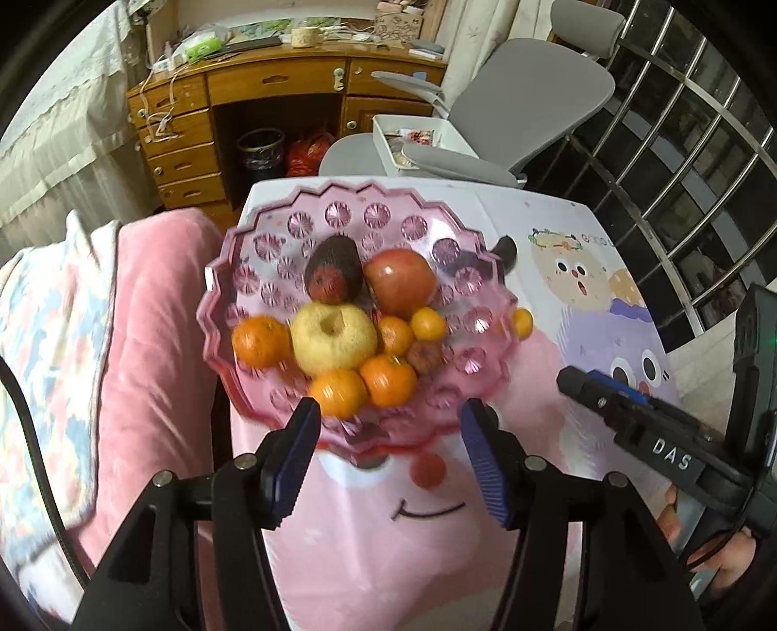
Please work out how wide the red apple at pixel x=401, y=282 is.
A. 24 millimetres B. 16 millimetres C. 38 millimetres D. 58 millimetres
D.
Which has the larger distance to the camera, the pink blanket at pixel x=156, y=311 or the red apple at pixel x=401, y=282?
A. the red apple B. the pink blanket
B.
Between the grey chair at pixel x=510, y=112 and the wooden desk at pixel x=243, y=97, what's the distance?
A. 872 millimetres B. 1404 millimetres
A.
